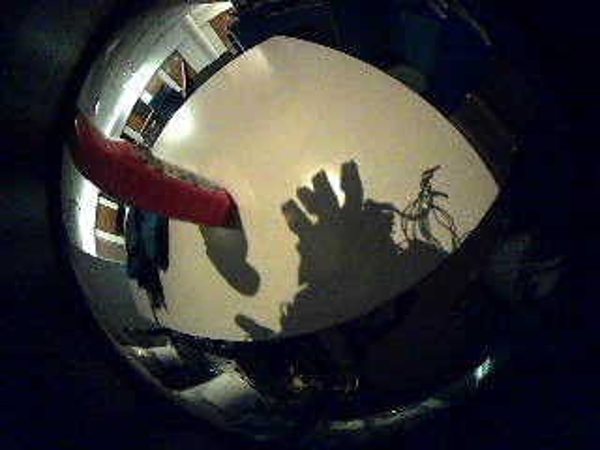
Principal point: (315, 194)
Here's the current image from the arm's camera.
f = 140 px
distance from camera to pixel (x=439, y=231)? Answer in a sentence.
It's roughly 10.1 centimeters from the lens.

is the camera less than 10 centimeters away from pixel (x=325, y=109)
no

please estimate depth for pixel (x=398, y=267)
Tell me briefly.
Estimated at 10.2 centimeters.

What is the depth value of pixel (x=360, y=225)? Answer in a sentence.
It's about 12.1 centimeters away.

Find the depth of pixel (x=242, y=274). Tell me briefly.
Close to 12.8 centimeters.

Let me know the depth of pixel (x=218, y=145). Tell me briefly.
Maybe 20.7 centimeters.

